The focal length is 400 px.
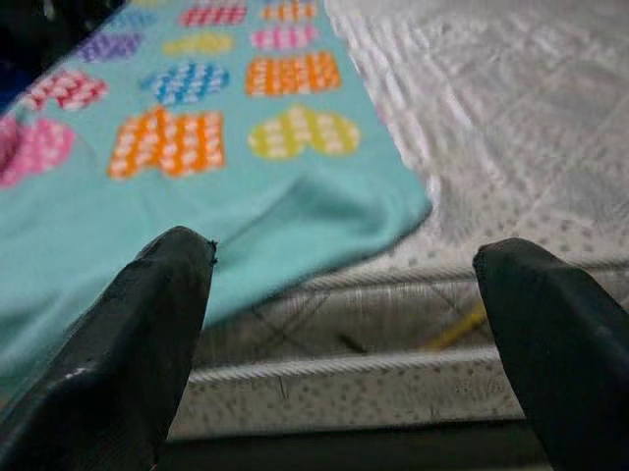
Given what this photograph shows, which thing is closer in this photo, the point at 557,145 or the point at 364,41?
the point at 557,145

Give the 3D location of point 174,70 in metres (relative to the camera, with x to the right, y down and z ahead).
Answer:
(-0.223, -0.257, 0.627)

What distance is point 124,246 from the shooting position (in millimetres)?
335

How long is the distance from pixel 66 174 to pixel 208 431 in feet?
1.020

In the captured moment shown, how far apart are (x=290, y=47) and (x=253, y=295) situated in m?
0.537

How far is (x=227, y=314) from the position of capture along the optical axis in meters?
0.294

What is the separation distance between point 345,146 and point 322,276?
0.191 metres

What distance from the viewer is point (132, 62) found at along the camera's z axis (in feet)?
2.155

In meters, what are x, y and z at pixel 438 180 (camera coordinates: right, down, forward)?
(0.125, -0.054, 0.406)

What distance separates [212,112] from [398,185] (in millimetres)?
274

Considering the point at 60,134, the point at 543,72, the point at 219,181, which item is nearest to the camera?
the point at 219,181

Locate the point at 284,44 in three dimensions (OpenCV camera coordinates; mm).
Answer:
(-55, -330, 696)

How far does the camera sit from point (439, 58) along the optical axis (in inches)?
25.42

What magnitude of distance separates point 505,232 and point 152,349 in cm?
34.0

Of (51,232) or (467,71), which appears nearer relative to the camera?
(51,232)

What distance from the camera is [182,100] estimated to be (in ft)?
1.782

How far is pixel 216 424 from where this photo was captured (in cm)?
40.7

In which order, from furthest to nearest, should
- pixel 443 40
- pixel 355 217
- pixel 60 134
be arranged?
pixel 443 40
pixel 60 134
pixel 355 217

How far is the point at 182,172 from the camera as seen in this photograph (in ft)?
1.373

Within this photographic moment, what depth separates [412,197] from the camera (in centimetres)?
36.9

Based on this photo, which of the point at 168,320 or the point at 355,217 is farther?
the point at 355,217

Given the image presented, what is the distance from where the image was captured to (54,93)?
0.563 m

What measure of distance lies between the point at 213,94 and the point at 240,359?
0.386m
